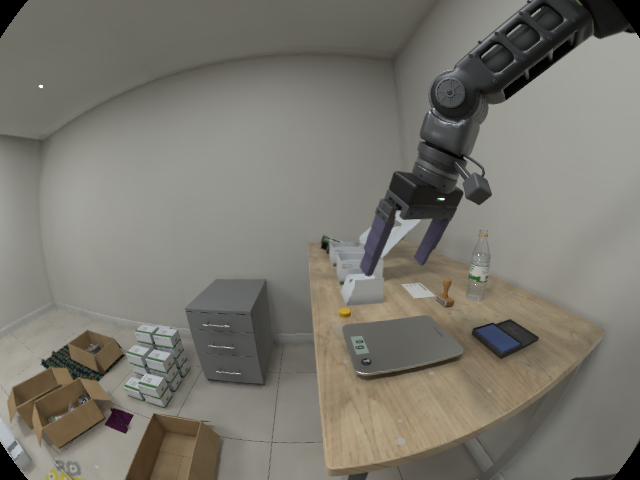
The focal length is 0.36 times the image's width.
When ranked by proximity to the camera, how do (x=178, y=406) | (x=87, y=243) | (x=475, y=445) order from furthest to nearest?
(x=87, y=243), (x=178, y=406), (x=475, y=445)

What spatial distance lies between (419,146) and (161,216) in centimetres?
196.2

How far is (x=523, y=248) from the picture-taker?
0.594 metres

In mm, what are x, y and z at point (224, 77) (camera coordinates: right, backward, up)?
(-785, -1426, 1336)

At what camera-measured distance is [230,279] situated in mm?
1674

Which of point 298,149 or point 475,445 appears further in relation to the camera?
point 298,149

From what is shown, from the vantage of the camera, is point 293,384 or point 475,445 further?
point 293,384

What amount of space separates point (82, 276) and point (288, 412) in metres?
2.689

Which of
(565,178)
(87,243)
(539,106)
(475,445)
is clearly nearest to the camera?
(565,178)

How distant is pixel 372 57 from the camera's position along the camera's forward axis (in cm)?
147.0

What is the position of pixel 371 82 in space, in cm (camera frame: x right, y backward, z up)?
(41.8, -151.4, 127.9)

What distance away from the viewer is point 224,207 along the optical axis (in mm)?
1607

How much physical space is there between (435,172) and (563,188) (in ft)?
2.060

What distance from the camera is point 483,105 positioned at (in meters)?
0.184

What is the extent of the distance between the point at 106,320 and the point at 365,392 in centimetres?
294.4

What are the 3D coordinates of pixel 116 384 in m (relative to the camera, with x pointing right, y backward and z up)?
(-1.483, -0.937, -1.053)

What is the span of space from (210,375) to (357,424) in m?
1.430

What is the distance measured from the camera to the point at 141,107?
1389 mm

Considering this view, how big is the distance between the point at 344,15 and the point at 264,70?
778mm

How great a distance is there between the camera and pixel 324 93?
4.962ft

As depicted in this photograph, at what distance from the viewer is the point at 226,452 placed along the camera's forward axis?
720mm

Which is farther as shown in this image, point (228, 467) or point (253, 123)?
point (253, 123)

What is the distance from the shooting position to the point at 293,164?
1.592m
